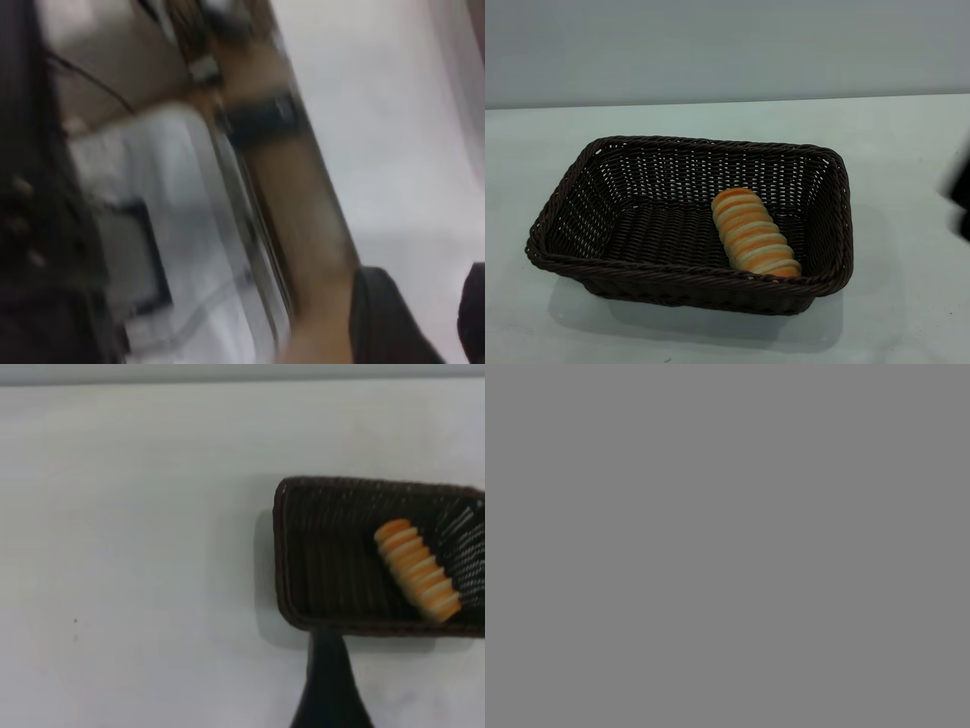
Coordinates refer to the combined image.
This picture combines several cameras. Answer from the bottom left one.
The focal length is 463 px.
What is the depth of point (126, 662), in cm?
56.0
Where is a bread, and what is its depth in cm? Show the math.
Pixel: (417, 569)
Edges: (385, 523), (448, 618)
Size in the image = sqrt((448 - 385)^2 + (618 - 523)^2) = 114 px
Real size ≈ 14.5 cm
Depth = focal length * real size / size in the image = 463 * 14.5 / 114 = 58.9 cm
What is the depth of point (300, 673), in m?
0.099
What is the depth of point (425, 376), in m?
0.836
